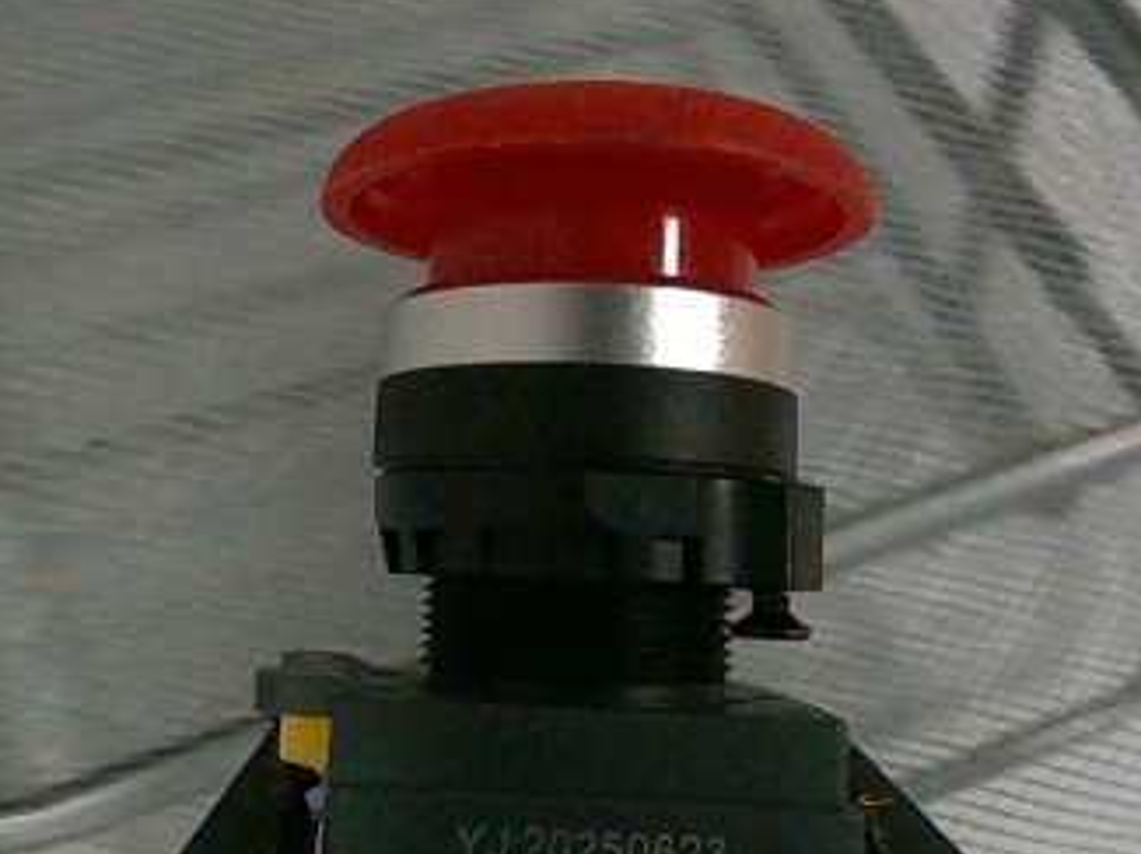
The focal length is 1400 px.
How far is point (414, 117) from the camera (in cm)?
8.6
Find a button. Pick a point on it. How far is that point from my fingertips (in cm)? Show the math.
Where the fingertips would meet: pixel (537, 738), depth ≈ 10.2 cm
Button: pixel (589, 211), depth ≈ 8.5 cm
Forward = object depth - fingertip depth = 8.5 - 10.2 = -1.7 cm
Right of the fingertips ≈ 0.2 cm
Down from the fingertips ≈ -3.5 cm
Straight-line distance = √(forward² + right² + down²) = √((-1.7)² + 0.2² + (-3.5)²) = 3.9 cm
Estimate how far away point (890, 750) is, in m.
0.28
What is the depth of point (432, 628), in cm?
8.8
